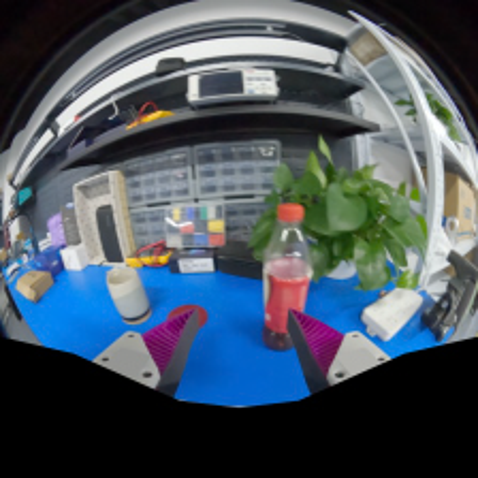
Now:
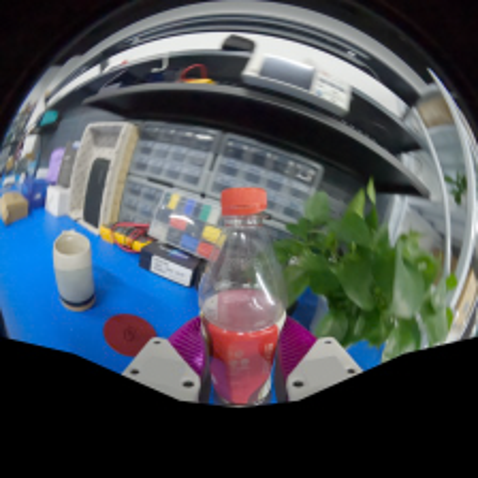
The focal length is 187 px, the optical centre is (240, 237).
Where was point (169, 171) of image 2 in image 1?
[162, 193]
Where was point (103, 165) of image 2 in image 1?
[106, 211]
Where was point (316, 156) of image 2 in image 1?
[273, 131]
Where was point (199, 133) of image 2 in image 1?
[172, 154]
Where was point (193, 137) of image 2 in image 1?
[169, 159]
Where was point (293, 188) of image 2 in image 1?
[262, 167]
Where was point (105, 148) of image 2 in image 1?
[99, 197]
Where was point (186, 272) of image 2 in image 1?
[208, 261]
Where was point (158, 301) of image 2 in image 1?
[198, 289]
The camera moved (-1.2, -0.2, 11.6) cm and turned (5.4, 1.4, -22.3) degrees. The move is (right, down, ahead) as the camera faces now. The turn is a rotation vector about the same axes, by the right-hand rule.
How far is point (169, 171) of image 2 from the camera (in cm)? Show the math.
Same point in image 1: (162, 193)
Lens distortion: too large to triangulate
Depth ≈ 47.7 cm
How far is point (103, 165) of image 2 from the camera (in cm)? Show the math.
Same point in image 1: (106, 211)
Lens distortion: too large to triangulate
Depth ≈ 39.8 cm
